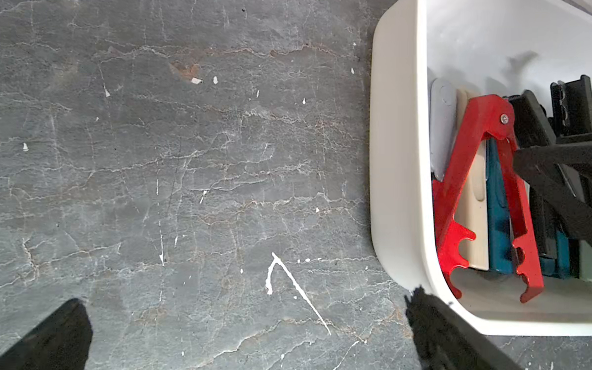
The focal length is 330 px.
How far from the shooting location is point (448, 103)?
290 mm

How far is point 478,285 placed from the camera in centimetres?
30.4

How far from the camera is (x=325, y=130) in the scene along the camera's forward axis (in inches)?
10.58

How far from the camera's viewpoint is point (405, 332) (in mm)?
292

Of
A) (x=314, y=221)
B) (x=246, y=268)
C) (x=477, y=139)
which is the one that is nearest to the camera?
(x=246, y=268)

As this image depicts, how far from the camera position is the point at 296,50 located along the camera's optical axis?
0.855 feet

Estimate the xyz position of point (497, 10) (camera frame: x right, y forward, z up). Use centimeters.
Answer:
(17.6, 30.3, 14.7)

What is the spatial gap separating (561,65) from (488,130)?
19.4 cm

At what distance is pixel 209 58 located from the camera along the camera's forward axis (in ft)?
0.739

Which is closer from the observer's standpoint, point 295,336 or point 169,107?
point 169,107

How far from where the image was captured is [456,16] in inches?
12.12

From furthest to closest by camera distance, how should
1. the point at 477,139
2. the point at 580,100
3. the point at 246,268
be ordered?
the point at 580,100
the point at 477,139
the point at 246,268

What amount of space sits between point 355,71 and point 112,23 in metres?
0.195

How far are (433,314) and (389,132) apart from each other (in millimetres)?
171

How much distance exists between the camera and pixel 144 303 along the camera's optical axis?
0.200 m

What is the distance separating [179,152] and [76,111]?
0.219 ft

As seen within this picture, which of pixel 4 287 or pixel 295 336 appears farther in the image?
pixel 295 336

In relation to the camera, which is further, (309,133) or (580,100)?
(580,100)

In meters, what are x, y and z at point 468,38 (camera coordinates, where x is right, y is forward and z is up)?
(0.168, 0.339, 0.138)

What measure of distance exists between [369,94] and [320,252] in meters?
0.133

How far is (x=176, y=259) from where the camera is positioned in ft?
0.687

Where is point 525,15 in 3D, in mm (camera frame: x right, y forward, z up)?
(205, 313, 146)

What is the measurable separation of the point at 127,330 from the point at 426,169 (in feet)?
0.649
